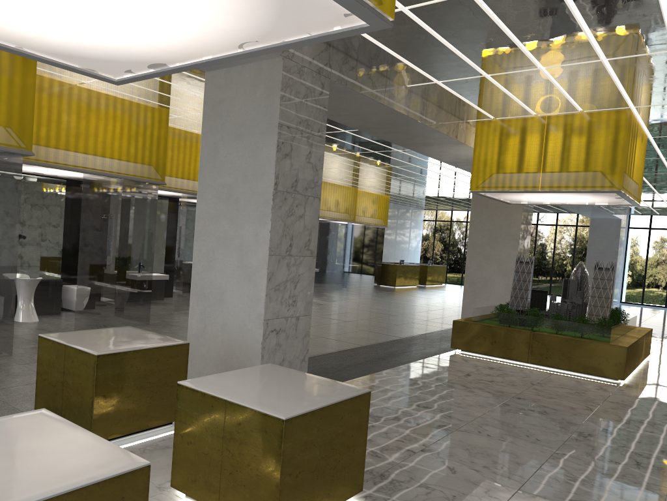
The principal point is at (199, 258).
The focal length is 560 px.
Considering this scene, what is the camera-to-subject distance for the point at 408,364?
497 inches

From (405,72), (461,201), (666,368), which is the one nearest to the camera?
(405,72)

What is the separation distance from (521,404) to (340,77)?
659cm

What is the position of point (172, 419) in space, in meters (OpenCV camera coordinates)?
(-0.35, 2.13, 7.38)

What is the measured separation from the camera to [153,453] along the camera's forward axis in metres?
6.54

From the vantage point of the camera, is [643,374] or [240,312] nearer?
[240,312]

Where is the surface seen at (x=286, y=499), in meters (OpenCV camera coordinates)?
(0.74, 2.03, 4.70)

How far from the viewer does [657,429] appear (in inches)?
353

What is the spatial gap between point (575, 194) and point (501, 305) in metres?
3.66

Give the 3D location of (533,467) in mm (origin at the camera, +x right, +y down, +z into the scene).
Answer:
(4193, 2608, 6966)

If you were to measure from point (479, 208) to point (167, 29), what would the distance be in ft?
59.3

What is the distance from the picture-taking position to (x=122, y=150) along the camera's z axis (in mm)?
14054

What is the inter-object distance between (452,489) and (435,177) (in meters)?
21.6

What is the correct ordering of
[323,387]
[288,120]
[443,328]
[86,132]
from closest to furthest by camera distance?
[323,387], [288,120], [86,132], [443,328]

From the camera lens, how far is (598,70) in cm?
953

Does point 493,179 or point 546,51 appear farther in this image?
point 493,179

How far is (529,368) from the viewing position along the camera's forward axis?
43.2ft

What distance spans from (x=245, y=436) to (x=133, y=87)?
10.0 metres

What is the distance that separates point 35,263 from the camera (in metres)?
15.1

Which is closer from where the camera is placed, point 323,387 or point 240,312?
point 323,387

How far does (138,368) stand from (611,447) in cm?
683

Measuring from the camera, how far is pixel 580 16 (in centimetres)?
762

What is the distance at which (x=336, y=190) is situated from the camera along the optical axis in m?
30.7
